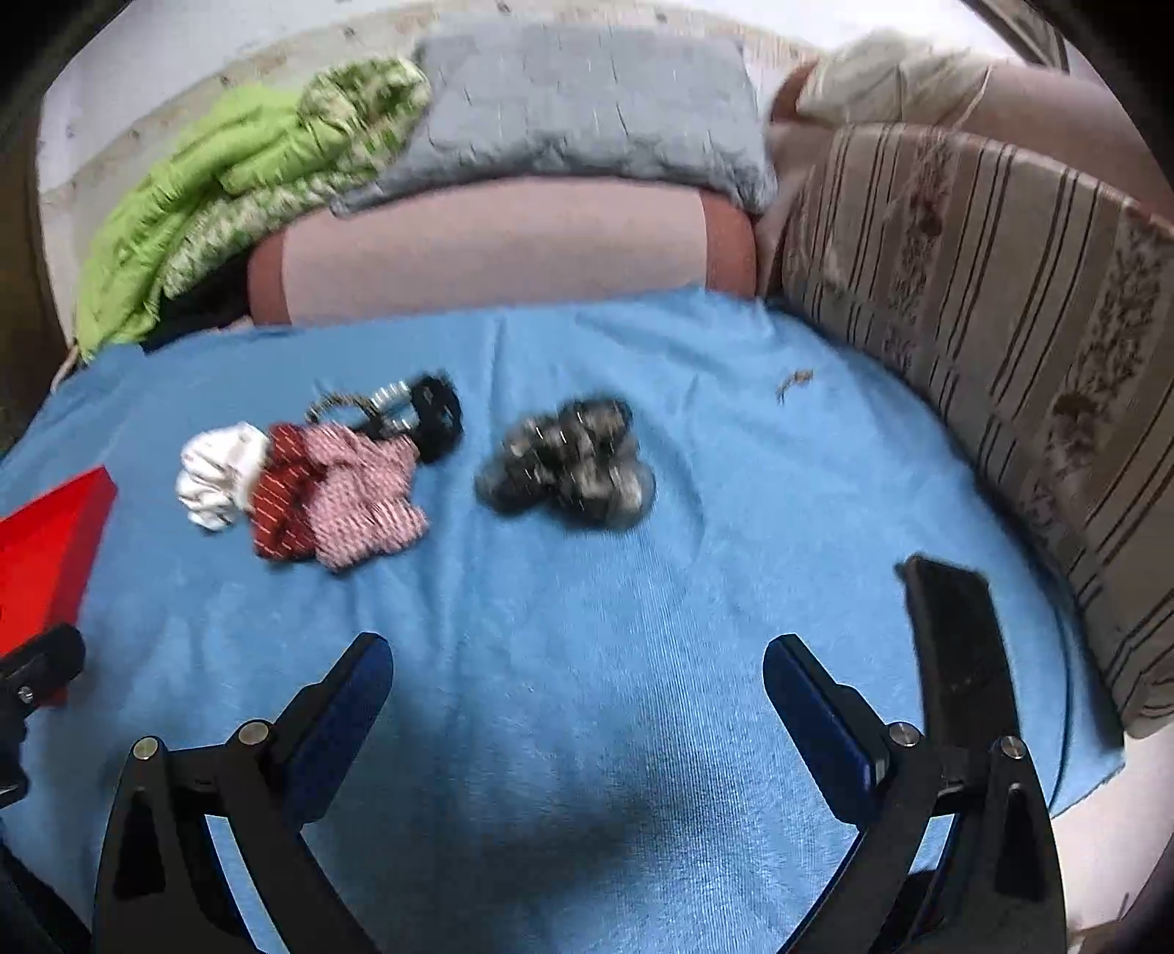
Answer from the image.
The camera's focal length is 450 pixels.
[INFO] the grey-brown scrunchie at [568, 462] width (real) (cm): 10
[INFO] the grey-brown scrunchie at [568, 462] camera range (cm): 25
